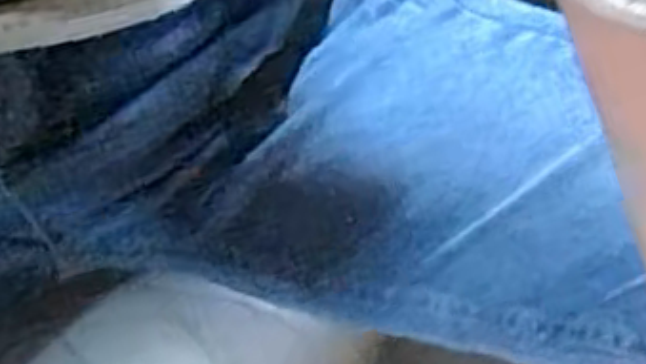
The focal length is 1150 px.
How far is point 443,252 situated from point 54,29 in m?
0.165

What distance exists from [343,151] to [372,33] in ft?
0.157

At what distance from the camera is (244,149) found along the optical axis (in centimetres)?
44.5

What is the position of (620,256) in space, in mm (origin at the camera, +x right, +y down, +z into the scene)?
(107, 27, 413)

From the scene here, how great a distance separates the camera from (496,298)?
0.441m

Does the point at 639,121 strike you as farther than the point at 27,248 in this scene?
No

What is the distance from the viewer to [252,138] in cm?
44.3

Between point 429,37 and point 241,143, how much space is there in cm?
8.4

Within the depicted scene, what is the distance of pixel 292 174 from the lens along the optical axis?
17.70 inches

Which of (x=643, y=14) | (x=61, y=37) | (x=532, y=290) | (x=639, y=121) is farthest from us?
(x=532, y=290)

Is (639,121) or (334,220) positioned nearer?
(639,121)

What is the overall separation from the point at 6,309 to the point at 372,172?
15.6 cm

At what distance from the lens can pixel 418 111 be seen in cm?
43.8

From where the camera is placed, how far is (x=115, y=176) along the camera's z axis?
1.444 ft

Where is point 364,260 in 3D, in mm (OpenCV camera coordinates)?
(16, 30, 447)

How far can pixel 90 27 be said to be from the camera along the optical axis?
14.93 inches

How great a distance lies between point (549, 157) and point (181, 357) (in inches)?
6.77

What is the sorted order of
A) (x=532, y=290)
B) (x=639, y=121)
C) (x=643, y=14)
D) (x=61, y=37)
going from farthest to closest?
(x=532, y=290) > (x=61, y=37) > (x=639, y=121) > (x=643, y=14)

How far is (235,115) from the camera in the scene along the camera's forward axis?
435 mm

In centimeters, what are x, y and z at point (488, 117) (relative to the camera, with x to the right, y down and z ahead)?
(6.3, -2.4, 43.4)

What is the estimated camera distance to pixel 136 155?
437 millimetres

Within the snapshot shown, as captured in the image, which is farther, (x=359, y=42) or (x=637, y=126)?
(x=359, y=42)

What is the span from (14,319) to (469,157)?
0.634 ft
